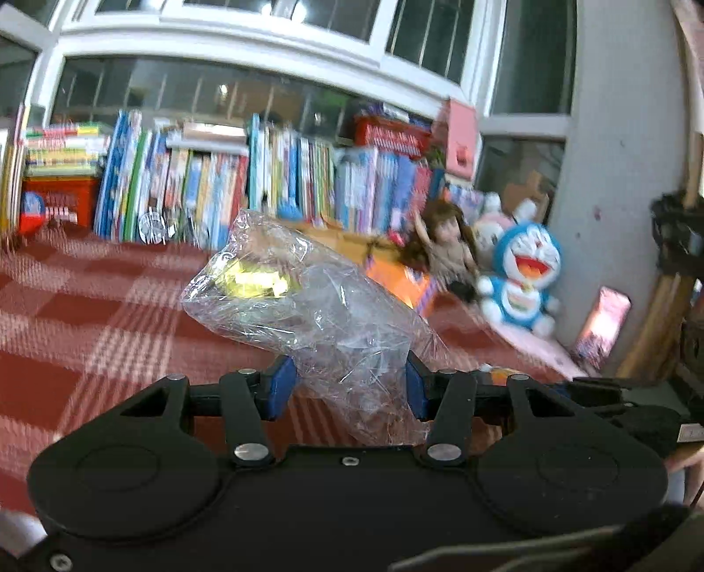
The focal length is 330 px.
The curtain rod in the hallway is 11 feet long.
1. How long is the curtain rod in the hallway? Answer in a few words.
11 feet
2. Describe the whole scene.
A gripper is holding a crinkled piece of clear plastic above a surface covered with a checked cloth. Behind it, a long row of books stands beneath large windows. A doll and plush toys sit to the right, near a pillar.
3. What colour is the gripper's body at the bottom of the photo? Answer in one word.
Black
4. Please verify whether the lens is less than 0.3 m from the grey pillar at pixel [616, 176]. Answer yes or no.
no
